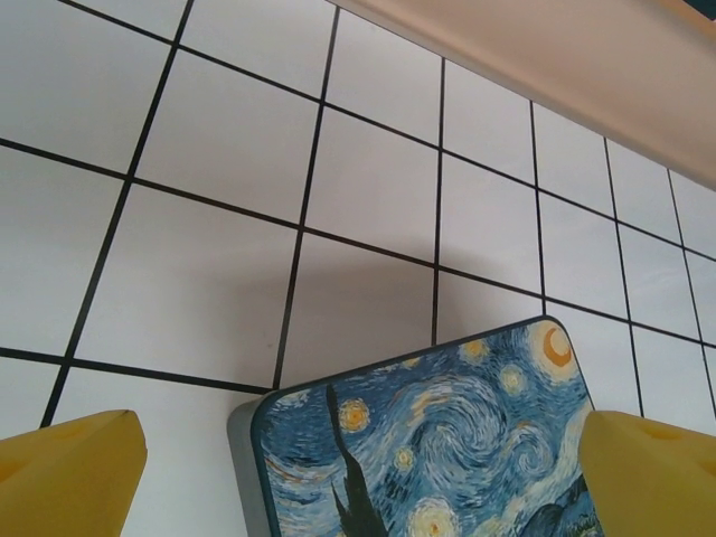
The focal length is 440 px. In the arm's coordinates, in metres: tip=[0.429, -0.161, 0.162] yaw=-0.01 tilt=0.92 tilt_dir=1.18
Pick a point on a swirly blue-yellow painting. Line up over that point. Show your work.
Swirly blue-yellow painting: at (453, 441)
Spot straight below the gripper: (266, 436)
Gap right in the picture ≈ 0.082 m
Gap up in the picture ≈ -0.001 m
Picture right, in the arm's axes = (cos(yaw), sin(yaw)) = (cos(-0.01), sin(-0.01)) = (1.000, -0.010)
Picture up, in the arm's axes = (-sin(yaw), cos(yaw)) = (0.010, 1.000)
Move = gap right × picture right + gap up × picture up = 0.082 × (1.000, -0.010) + (-0.001) × (0.010, 1.000) = (0.082, -0.002) m
Goal = tip + move = (0.429, -0.161) + (0.082, -0.002) = (0.511, -0.163) m
Length of the move = √(0.082² + (-0.002)²) = 0.082 m
Lined up already (within 0.02 m)? 0.082 ≥ 0.02, so no
